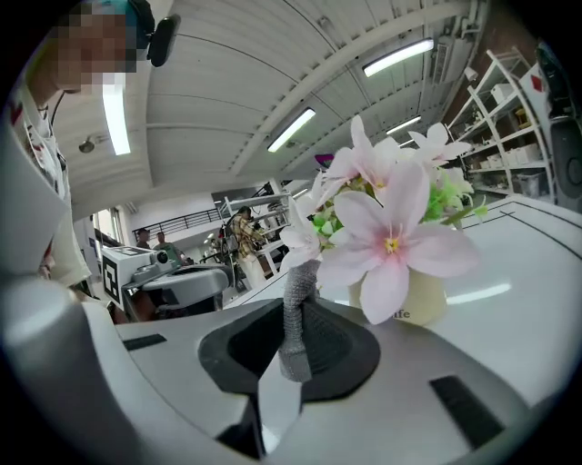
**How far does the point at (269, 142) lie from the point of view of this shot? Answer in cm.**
It's about 290.2 centimetres away.

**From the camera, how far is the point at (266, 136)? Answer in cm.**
That's 247.9 centimetres.

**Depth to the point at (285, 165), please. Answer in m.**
Estimated at 4.539 metres.

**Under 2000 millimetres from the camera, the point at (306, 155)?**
No

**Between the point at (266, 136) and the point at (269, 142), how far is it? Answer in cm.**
About 45.4 centimetres apart.

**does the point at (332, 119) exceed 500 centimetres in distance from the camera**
No

